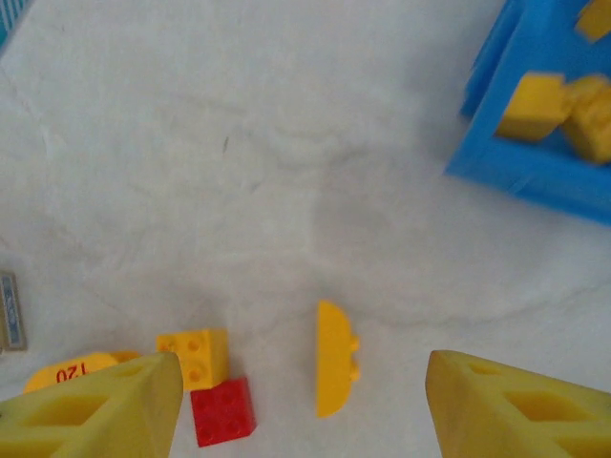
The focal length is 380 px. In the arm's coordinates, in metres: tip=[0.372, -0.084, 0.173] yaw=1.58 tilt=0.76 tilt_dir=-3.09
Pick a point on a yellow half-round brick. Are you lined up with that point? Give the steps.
Yellow half-round brick: at (334, 358)
Where the gripper would land if lowered vertically: (311, 357)
Gap right in the image ~ 0.013 m
Gap up in the image ~ 0.000 m
Image right, in the arm's axes = (cos(yaw), sin(yaw)) = (cos(1.58), sin(1.58)) = (-0.009, 1.000)
Image up, in the arm's axes = (-sin(yaw), cos(yaw)) = (-1.000, -0.009)
Move = gap right * image right + gap up * image up = 0.013 * (-0.009, 1.000) + 0.000 * (-1.000, -0.009) = (0.000, 0.013) m
Goal = tip + move = (0.372, -0.084) + (0.000, 0.013) = (0.372, -0.071) m
Length of the move = sqrt(0.000**2 + 0.013**2) = 0.013 m
Lined up (within 0.02 m)? 0.013 < 0.02, so yes
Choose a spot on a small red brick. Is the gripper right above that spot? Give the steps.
Small red brick: at (222, 410)
Where the gripper would land if lowered vertically: (311, 357)
Gap right in the image ~ -0.051 m
Gap up in the image ~ -0.030 m
Image right, in the arm's axes = (cos(yaw), sin(yaw)) = (cos(1.58), sin(1.58)) = (-0.009, 1.000)
Image up, in the arm's axes = (-sin(yaw), cos(yaw)) = (-1.000, -0.009)
Move = gap right * image right + gap up * image up = -0.051 * (-0.009, 1.000) + (-0.030) * (-1.000, -0.009) = (0.030, -0.051) m
Goal = tip + move = (0.372, -0.084) + (0.030, -0.051) = (0.402, -0.135) m
Length of the move = sqrt(0.030**2 + (-0.051)**2) = 0.059 m
Lined up (within 0.02 m)? 0.059 >= 0.02, so no
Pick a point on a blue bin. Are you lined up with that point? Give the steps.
Blue bin: at (535, 176)
Where the gripper would land if lowered vertically: (311, 357)
Gap right in the image ~ 0.128 m
Gap up in the image ~ 0.096 m
Image right, in the arm's axes = (cos(yaw), sin(yaw)) = (cos(1.58), sin(1.58)) = (-0.009, 1.000)
Image up, in the arm's axes = (-sin(yaw), cos(yaw)) = (-1.000, -0.009)
Move = gap right * image right + gap up * image up = 0.128 * (-0.009, 1.000) + 0.096 * (-1.000, -0.009) = (-0.097, 0.127) m
Goal = tip + move = (0.372, -0.084) + (-0.097, 0.127) = (0.275, 0.043) m
Length of the move = sqrt((-0.097)**2 + 0.127**2) = 0.160 m
Lined up (within 0.02 m)? 0.160 >= 0.02, so no
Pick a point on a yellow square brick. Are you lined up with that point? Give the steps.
Yellow square brick: at (196, 355)
Where the gripper would land if lowered vertically: (311, 357)
Gap right in the image ~ -0.063 m
Gap up in the image ~ 0.002 m
Image right, in the arm's axes = (cos(yaw), sin(yaw)) = (cos(1.58), sin(1.58)) = (-0.009, 1.000)
Image up, in the arm's axes = (-sin(yaw), cos(yaw)) = (-1.000, -0.009)
Move = gap right * image right + gap up * image up = -0.063 * (-0.009, 1.000) + 0.002 * (-1.000, -0.009) = (-0.001, -0.063) m
Goal = tip + move = (0.372, -0.084) + (-0.001, -0.063) = (0.371, -0.147) m
Length of the move = sqrt((-0.001)**2 + (-0.063)**2) = 0.063 m
Lined up (within 0.02 m)? 0.063 >= 0.02, so no
